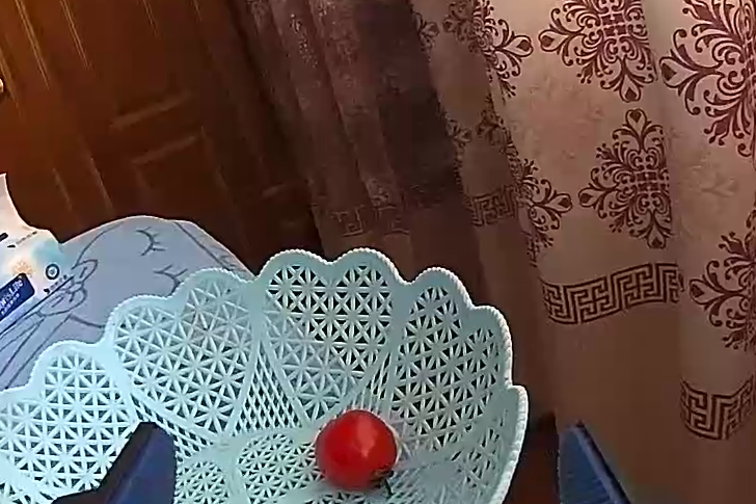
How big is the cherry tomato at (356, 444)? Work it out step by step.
True size: about 3.0 cm
Edges: (356, 408), (356, 492)
Size in pixels = 492 - 408 = 84 px
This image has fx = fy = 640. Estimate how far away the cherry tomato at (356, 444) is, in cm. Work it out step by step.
Depth = focal length * true size / size in pixels = 640 * 3.0 / 84 = 22.9 cm
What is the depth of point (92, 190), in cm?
127.7
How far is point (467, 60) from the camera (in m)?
0.841
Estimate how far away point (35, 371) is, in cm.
25.6
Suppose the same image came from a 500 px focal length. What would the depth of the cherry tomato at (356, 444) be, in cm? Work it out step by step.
Depth = focal length * true size / size in pixels = 500 * 3.0 / 84 = 17.9 cm
